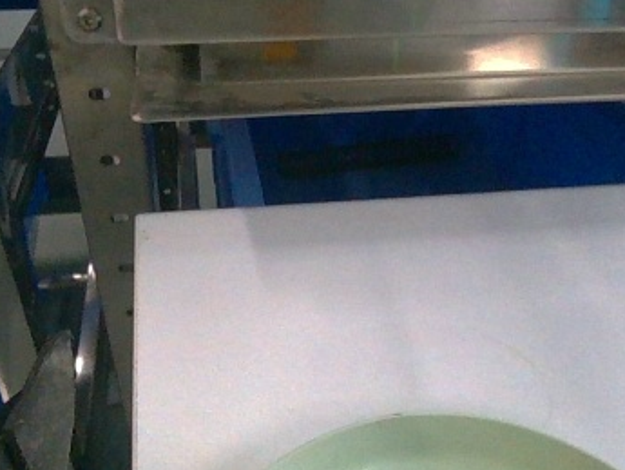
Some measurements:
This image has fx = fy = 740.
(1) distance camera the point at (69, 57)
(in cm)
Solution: Around 41.2 centimeters
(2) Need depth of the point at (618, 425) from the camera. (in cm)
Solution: Around 28.7 centimeters
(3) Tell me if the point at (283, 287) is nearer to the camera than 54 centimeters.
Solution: Yes
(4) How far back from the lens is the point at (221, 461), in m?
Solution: Around 0.262 meters
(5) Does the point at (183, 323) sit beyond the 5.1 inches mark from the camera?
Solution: Yes
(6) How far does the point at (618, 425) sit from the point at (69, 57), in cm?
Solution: Around 33.4 centimeters
